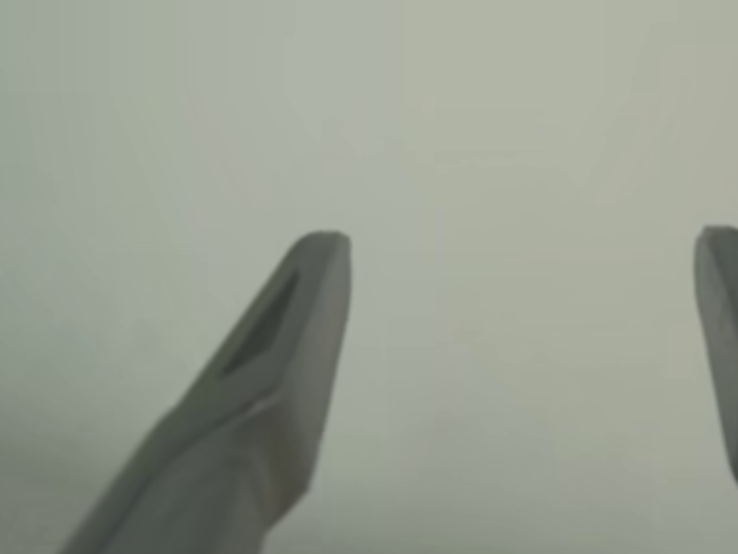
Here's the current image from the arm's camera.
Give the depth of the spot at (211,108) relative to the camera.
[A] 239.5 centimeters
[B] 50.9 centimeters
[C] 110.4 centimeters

[B]

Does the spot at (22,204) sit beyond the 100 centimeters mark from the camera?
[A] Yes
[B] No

[B]

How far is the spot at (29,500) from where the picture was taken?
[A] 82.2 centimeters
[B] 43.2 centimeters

[B]

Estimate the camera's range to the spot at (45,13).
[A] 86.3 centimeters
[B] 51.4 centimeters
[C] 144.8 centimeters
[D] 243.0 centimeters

[B]

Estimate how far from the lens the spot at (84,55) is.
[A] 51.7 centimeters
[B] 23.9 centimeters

[A]

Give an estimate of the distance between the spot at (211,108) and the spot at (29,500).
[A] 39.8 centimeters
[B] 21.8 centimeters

[B]

